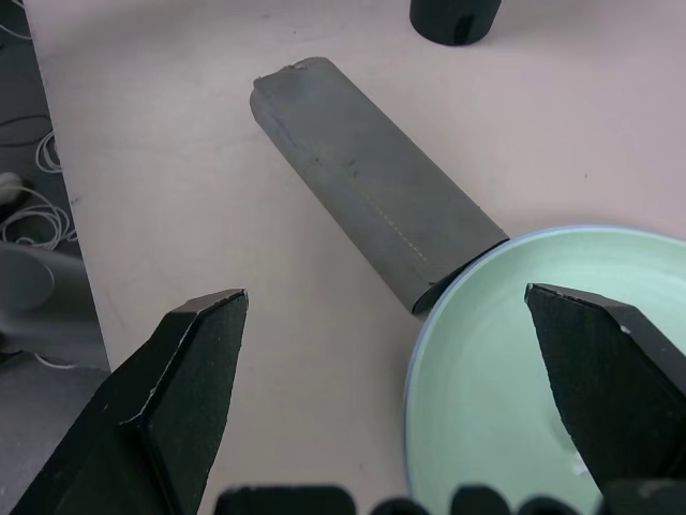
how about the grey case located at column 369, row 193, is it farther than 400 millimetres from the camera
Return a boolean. False
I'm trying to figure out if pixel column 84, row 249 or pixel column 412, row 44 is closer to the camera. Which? pixel column 84, row 249
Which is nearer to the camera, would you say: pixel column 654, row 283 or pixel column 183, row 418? pixel column 183, row 418
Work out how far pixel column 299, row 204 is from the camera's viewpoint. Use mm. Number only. 203
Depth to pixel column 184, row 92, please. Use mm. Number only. 232
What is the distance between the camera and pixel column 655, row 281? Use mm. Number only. 172
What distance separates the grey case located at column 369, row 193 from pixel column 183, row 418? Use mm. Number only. 129
